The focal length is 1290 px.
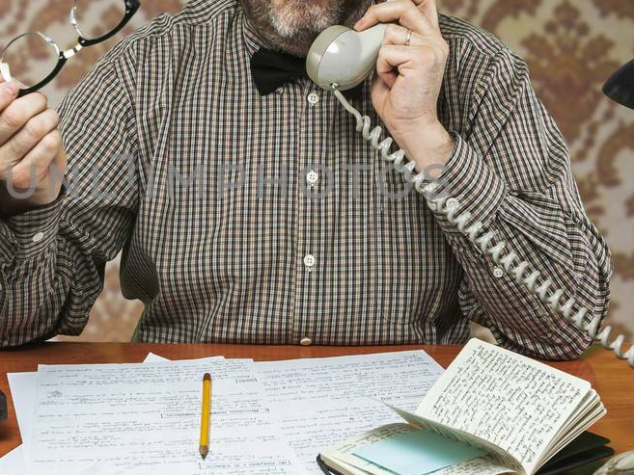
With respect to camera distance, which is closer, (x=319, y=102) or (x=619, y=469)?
(x=619, y=469)

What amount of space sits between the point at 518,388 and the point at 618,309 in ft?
6.51

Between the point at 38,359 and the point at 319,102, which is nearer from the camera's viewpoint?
the point at 38,359

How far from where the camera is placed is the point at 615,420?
1.49 meters

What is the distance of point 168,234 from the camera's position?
1.96m

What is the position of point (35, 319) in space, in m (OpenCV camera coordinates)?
(-0.38, 0.11, 1.71)

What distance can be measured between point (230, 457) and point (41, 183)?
0.47m

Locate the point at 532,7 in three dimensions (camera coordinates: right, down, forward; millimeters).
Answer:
(508, -547, 3079)

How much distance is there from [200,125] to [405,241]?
0.36 m

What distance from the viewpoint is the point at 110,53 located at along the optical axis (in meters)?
2.04

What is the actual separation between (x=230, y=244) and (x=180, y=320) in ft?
0.50

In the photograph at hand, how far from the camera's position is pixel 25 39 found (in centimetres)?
305

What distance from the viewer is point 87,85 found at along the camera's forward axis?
199 cm

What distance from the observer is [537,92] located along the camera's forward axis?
123 inches

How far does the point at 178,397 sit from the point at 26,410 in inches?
6.8

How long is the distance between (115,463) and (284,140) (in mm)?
803

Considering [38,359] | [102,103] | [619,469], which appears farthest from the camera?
[102,103]

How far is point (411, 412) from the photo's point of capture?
131 cm

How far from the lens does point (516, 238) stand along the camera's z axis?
1.78 metres

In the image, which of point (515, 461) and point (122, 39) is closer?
point (515, 461)

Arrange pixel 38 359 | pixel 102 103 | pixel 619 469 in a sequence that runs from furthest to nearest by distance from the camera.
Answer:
pixel 102 103 > pixel 38 359 > pixel 619 469

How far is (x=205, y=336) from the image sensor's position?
1971 millimetres

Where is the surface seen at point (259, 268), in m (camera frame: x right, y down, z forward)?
(-0.09, 0.05, 1.94)
